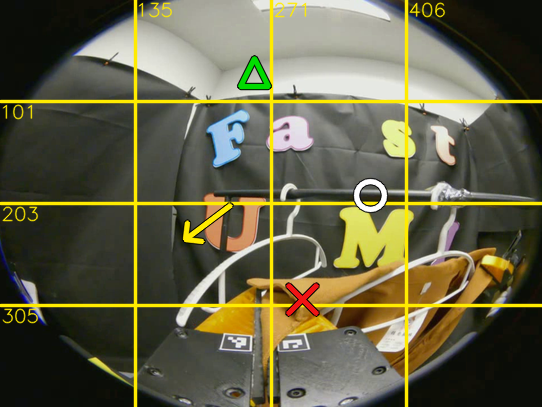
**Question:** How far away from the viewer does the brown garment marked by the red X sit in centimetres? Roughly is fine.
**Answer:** ~9 cm

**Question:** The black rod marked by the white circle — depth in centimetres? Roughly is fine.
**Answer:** ~19 cm

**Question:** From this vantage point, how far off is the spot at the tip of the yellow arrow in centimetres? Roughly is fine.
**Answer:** ~82 cm

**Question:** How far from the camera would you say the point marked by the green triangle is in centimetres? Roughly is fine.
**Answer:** ~141 cm

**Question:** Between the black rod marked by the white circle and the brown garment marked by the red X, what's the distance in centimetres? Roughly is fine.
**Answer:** ~16 cm

